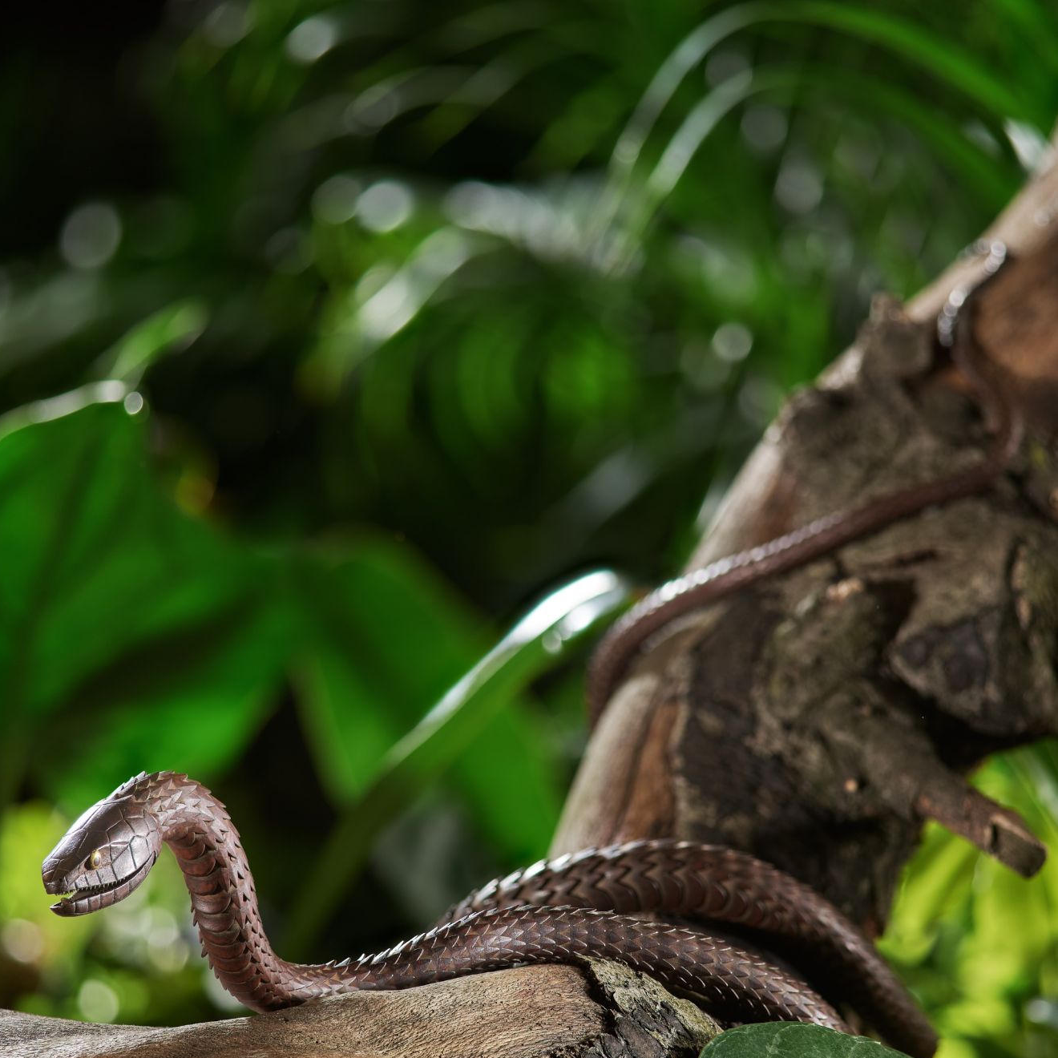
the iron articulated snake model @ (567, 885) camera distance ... 850 mm
